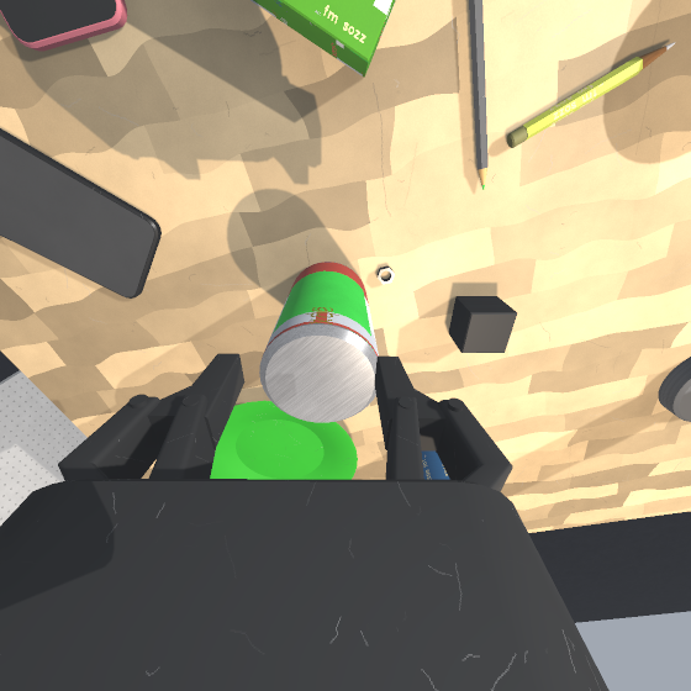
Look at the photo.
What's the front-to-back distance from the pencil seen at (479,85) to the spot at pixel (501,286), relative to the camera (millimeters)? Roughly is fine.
Relative to the camera, the spot at pixel (501,286) is deeper than the pencil seen at (479,85) by 74 millimeters.
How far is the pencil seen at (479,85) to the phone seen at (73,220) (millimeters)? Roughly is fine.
From the pencil seen at (479,85) to the phone seen at (73,220) it is 296 millimeters.
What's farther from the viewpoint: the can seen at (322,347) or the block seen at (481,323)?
Of the can seen at (322,347) and the block seen at (481,323), the one sitting further away is the block.
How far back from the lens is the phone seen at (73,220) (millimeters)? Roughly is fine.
Measured from the camera, the phone seen at (73,220) is 220 millimeters away.
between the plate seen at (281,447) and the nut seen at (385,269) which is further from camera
Between the plate seen at (281,447) and the nut seen at (385,269), the more distant from the lens is the plate.
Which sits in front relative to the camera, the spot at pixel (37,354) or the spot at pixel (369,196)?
In this photo, of the spot at pixel (37,354) and the spot at pixel (369,196), the one closer to the camera is the spot at pixel (369,196).
